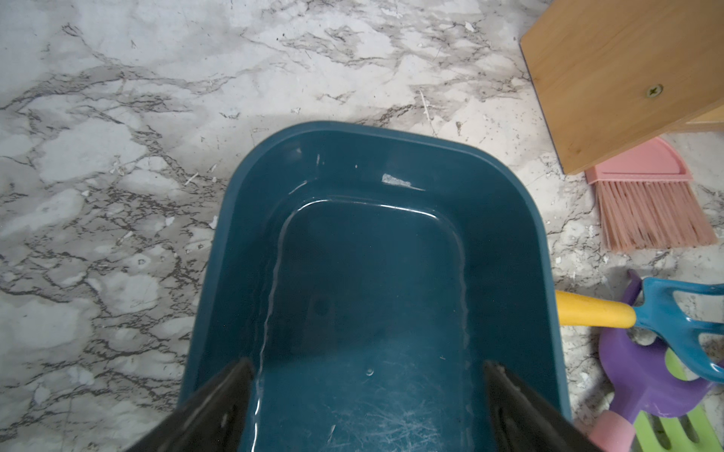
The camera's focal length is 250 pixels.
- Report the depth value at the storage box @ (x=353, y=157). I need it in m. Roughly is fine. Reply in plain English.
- The depth is 0.15 meters.
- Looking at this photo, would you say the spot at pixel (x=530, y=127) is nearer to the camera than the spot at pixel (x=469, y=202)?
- no
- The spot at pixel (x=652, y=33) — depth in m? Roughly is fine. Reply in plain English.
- It's 0.18 meters away.
